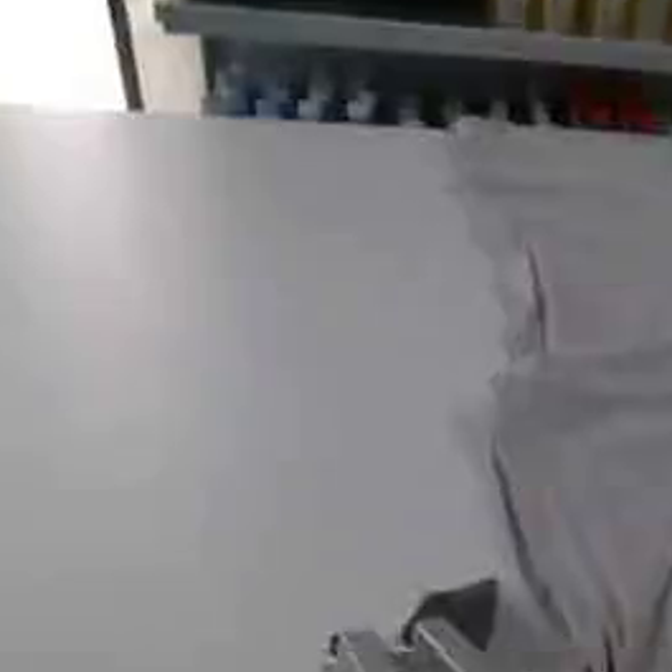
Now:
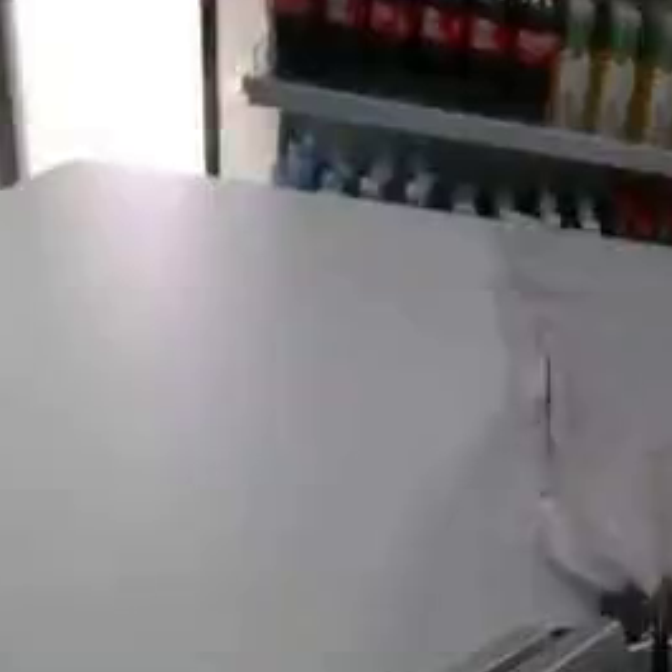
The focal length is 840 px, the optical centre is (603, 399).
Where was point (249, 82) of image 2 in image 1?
[162, 8]
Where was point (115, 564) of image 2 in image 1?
[62, 558]
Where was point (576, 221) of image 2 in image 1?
[531, 123]
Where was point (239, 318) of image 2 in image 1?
[176, 263]
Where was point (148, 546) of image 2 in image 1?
[99, 533]
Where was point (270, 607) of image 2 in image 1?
[247, 587]
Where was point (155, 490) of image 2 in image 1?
[101, 468]
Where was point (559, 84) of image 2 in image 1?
out of view
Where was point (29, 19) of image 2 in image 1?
out of view
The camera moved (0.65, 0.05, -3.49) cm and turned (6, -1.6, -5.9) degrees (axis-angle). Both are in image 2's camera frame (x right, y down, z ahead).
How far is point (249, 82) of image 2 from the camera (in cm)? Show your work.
In image 1: (162, 8)
Lens distortion: small
Without the rotation = (162, 8) rotated by (-6, 1.6, 5.9) degrees = (245, 76)
Disparity in y = 76 - 82 = -6 px, too small to triangulate
Estimated depth ≈ 124.4 cm
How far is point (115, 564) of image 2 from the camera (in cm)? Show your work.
In image 1: (62, 558)
Lens distortion: small
Without the rotation = (62, 558) rotated by (-6, 1.6, 5.9) degrees = (65, 591)
Disparity in x = 65 - 115 = -50 px
Pixels from centre = 65 - 603 = -538 px
Depth = (focal length · move right - pixels from centre · move ahead) / disparity = (840 · 0.65 - (-538) · (-3.49)) / (-50) = (546 - 1877.62) / (-50) = -1331.62 / (-50) = 26.6 cm
